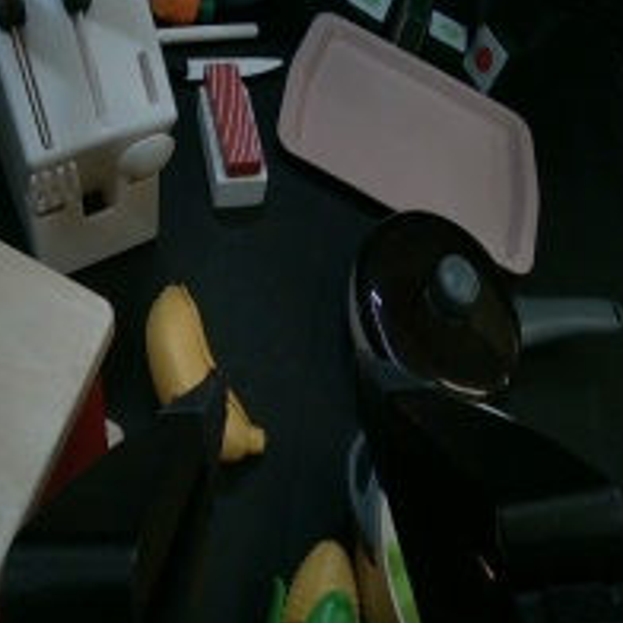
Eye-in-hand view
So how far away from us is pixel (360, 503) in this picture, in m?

0.235 metres

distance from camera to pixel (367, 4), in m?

0.460 metres

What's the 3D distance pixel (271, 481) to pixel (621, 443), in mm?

251 millimetres

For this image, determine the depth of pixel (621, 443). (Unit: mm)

358 millimetres

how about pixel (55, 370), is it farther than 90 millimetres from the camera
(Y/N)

Y

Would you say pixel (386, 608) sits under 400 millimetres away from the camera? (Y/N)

Y

